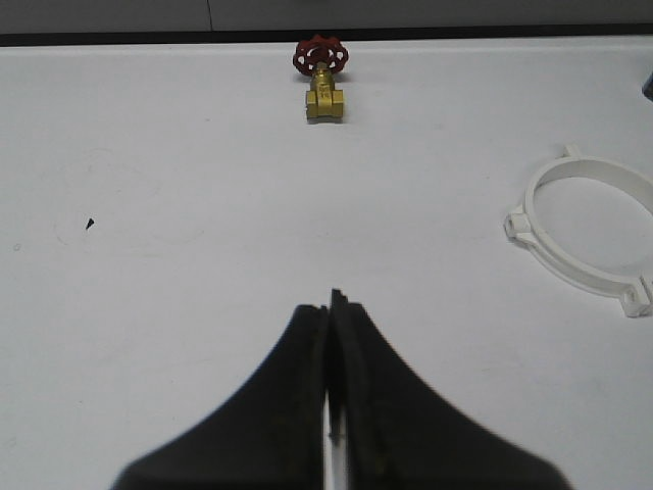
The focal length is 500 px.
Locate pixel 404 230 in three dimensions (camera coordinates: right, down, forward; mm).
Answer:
(60, 6, 388)

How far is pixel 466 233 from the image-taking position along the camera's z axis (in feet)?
1.27

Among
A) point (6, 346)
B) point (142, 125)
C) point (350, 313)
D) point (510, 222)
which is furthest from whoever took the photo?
point (142, 125)

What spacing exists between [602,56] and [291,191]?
369mm

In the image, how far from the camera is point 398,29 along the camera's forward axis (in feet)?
1.80

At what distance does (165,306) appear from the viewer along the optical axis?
34.3 centimetres

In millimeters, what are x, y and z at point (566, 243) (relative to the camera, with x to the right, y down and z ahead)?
(183, 16, 386)

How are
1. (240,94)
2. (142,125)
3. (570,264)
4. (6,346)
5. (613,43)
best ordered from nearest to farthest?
(6,346), (570,264), (142,125), (240,94), (613,43)

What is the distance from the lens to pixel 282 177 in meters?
0.42

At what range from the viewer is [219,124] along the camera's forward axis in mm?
453

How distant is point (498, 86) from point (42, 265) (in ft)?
1.41

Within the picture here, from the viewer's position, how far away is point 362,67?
510mm

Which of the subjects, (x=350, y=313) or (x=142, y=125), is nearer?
(x=350, y=313)

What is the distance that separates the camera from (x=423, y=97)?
483 mm

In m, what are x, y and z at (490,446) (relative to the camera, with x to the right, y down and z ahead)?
(0.021, 0.029, 0.065)

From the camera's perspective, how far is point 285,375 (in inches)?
3.43

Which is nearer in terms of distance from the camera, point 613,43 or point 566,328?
point 566,328

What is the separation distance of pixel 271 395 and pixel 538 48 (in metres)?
0.55

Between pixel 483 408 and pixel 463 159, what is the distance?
212 mm

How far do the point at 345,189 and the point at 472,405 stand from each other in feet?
0.62

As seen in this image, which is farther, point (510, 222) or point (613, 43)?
point (613, 43)

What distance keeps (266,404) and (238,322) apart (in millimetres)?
270

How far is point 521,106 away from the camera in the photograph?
0.48 meters
